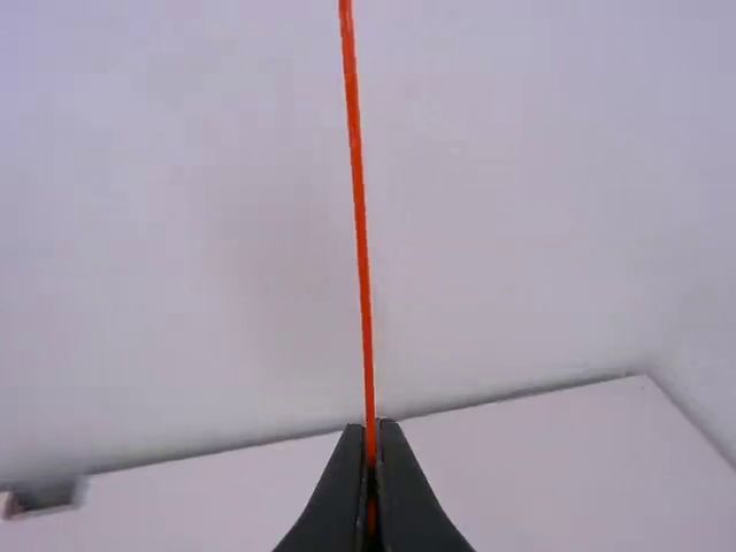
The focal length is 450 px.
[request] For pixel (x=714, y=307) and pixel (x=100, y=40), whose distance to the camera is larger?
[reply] pixel (x=714, y=307)
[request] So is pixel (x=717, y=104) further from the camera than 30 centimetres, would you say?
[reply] yes
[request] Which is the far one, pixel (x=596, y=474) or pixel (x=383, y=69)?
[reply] pixel (x=596, y=474)
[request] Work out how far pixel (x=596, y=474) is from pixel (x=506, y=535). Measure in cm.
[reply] about 16 centimetres
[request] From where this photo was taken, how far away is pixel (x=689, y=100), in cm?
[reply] about 40 centimetres
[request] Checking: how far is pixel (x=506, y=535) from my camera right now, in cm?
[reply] about 48 centimetres
